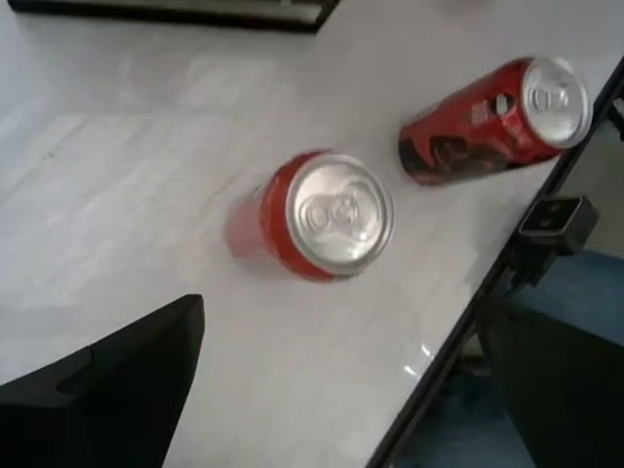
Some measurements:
### Now determine: the spot at pixel (306, 312) or the spot at pixel (117, 150), which is farther from the camera?
The spot at pixel (306, 312) is deeper.

### Now determine: the spot at pixel (388, 229) or the spot at pixel (17, 304), which is farther from the camera?
The spot at pixel (17, 304) is deeper.

### Now determine: the spot at pixel (620, 248) or the spot at pixel (82, 254), which is farther from the camera?
The spot at pixel (620, 248) is deeper.

### how far is the spot at pixel (17, 304) from the spot at pixel (82, 254) in real life
Approximately 4.6 cm.

### how far is the spot at pixel (620, 248) from the spot at pixel (306, 312) in real life
Straight line: 169.3 cm.

### In the actual world, the spot at pixel (117, 150) is how far from the spot at pixel (388, 229)?
Roughly 18.3 cm in a straight line.

### For this image, is the spot at pixel (55, 51) less than 60 cm away from the camera? True or false?
true

